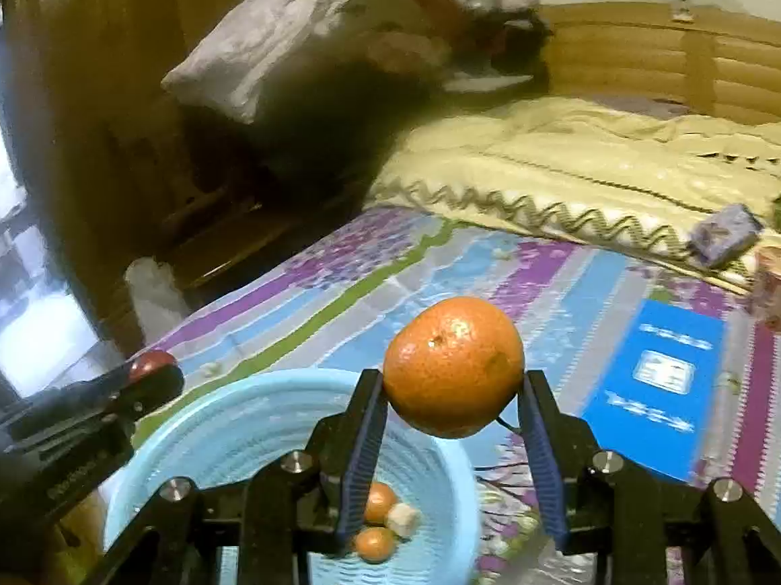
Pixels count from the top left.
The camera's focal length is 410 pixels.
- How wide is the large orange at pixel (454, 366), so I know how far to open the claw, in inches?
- I'd put it at 1.6in.
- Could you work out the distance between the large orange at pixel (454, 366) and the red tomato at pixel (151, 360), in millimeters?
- It's about 175mm.
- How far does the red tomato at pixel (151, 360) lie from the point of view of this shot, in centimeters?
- That's 17.7cm.
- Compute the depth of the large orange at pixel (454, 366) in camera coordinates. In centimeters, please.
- About 10.6cm.
